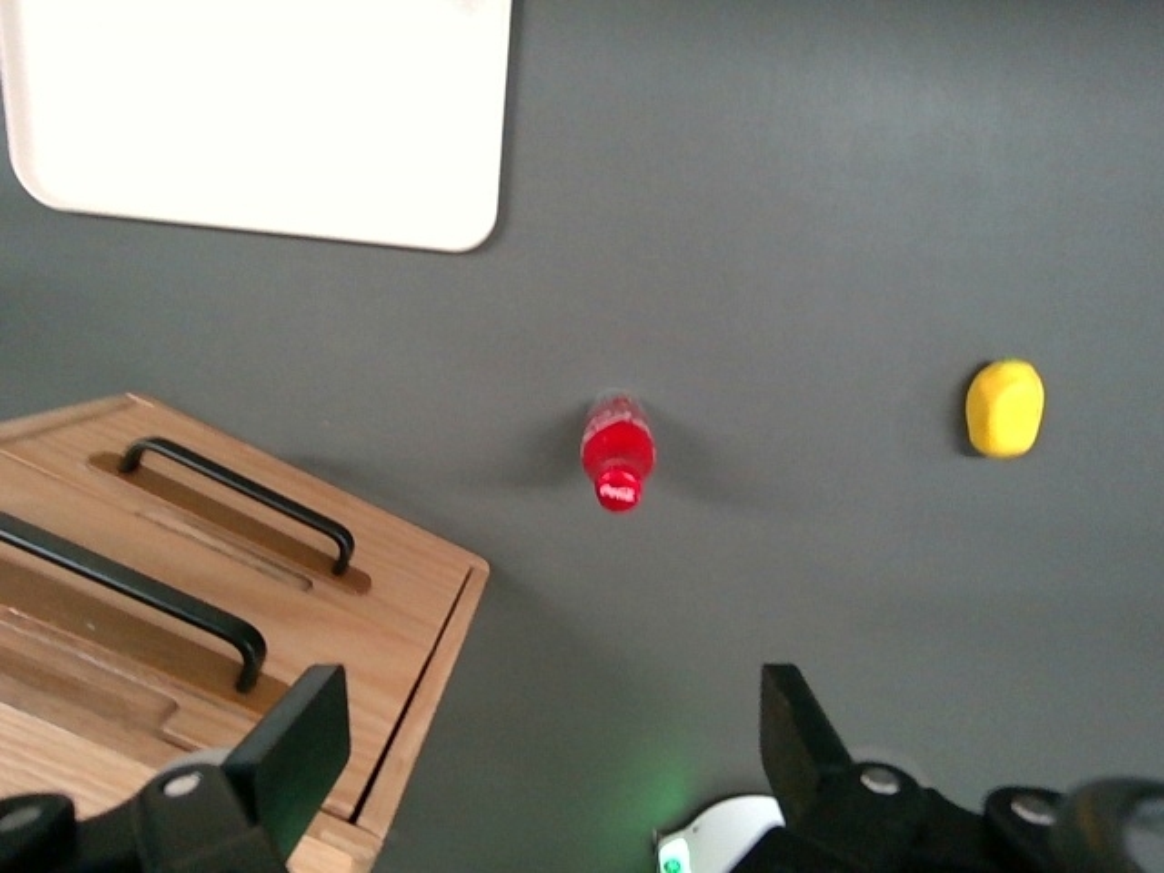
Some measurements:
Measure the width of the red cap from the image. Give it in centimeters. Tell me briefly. Just about 2.7 cm.
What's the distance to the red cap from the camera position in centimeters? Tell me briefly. Roughly 41.2 cm.
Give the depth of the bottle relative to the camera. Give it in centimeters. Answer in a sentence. I'd say 47.4 cm.
